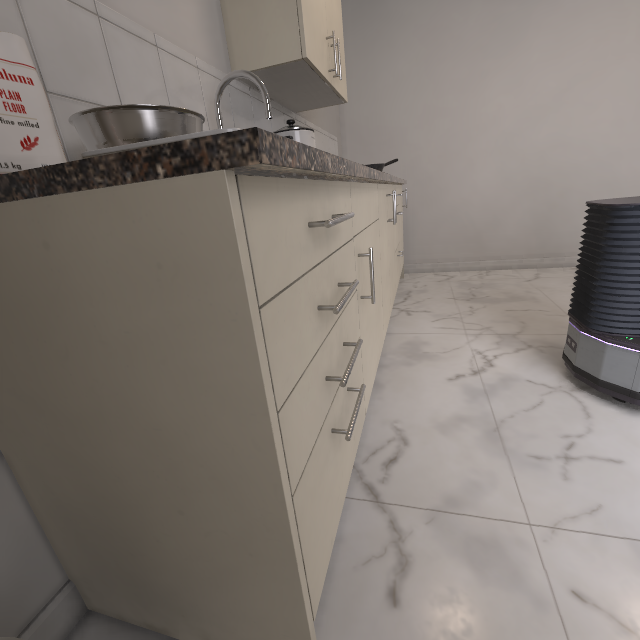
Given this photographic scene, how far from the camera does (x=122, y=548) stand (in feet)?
2.094

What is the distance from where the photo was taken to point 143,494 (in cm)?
55.4

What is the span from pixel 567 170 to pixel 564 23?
3.491ft

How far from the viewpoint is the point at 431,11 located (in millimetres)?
2755

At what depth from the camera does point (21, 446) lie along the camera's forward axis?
1.990 feet

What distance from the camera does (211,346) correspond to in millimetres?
403

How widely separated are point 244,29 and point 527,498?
1906 mm

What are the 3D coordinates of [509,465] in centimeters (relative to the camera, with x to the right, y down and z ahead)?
(59.3, 45.5, 105.1)

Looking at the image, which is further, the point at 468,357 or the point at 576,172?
the point at 576,172

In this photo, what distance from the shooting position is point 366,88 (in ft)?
10.074

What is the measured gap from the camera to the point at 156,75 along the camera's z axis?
99.9 cm

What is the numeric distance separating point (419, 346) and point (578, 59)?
2717 mm

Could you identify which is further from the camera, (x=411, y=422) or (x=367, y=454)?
(x=411, y=422)

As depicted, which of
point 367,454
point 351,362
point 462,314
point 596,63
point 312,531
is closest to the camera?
point 312,531

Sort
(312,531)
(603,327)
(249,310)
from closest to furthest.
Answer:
(249,310), (312,531), (603,327)

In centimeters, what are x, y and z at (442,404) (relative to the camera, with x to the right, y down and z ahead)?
(50.2, 34.7, 137.7)

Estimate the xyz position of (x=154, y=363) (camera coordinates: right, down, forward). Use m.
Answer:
(-0.217, 0.057, 0.439)

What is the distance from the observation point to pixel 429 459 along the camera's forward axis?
110.8cm

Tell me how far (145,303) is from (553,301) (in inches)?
105.12

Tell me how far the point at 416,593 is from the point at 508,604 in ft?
0.615

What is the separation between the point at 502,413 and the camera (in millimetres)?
1286

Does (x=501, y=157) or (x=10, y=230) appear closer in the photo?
(x=10, y=230)

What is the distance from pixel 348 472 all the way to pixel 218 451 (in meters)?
0.490
